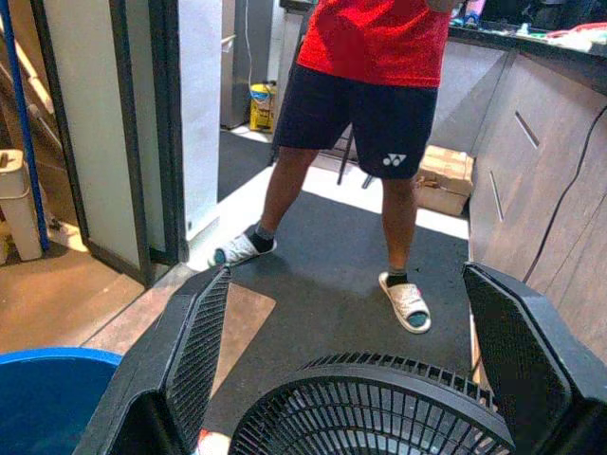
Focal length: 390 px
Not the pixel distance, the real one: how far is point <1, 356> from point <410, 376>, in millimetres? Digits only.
400
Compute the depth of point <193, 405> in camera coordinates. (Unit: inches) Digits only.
3.2
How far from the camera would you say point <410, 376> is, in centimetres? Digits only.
29.3
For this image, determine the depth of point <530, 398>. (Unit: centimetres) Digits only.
7.7
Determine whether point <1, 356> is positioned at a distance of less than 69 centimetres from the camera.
Yep
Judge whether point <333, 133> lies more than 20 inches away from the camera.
Yep
